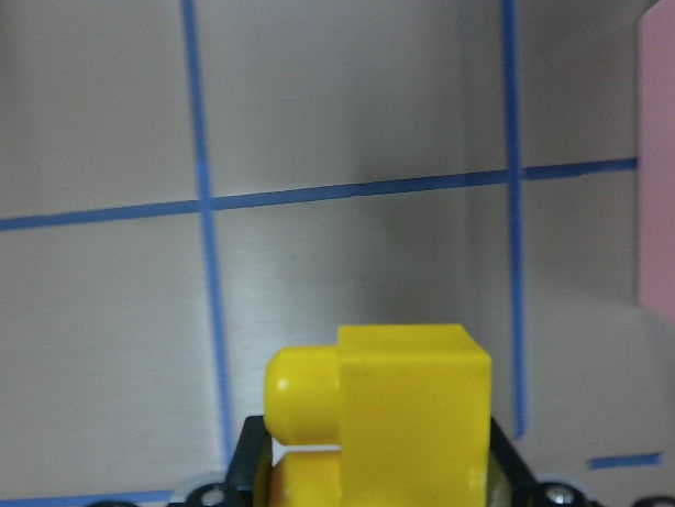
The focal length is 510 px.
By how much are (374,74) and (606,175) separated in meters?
0.193

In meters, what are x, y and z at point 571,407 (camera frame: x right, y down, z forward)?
(0.189, 0.124, 0.410)

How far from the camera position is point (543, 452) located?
415mm

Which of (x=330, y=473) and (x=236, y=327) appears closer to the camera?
(x=330, y=473)

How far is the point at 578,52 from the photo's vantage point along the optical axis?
377mm

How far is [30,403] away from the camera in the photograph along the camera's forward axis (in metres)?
0.417

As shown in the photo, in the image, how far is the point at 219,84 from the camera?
38.5 centimetres

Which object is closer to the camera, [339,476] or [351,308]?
[339,476]

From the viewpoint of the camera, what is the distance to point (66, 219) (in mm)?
399

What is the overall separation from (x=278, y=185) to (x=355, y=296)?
0.347ft

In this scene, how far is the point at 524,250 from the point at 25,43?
413 mm

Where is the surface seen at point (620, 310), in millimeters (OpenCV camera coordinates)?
(223, 45, 400)

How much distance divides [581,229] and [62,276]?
1.344 feet

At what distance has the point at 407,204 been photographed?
39.3cm

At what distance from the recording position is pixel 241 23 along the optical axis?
379mm

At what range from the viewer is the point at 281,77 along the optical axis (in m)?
0.383
